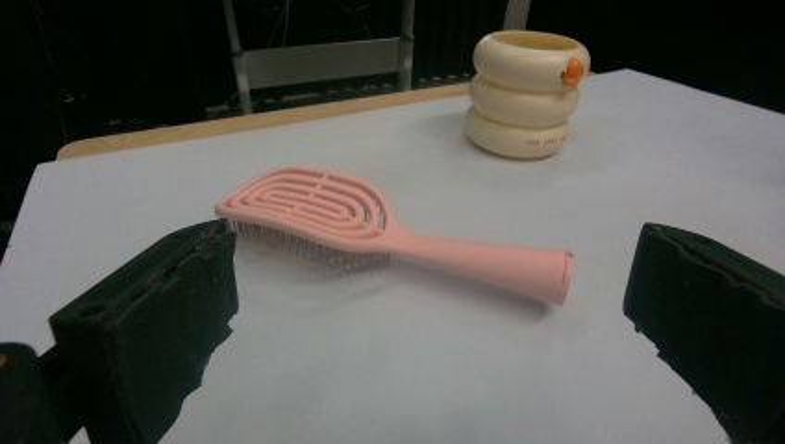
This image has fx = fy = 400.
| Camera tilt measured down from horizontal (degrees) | 36° |
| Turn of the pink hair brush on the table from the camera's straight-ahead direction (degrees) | 70° |
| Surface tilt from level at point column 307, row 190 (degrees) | 5° |
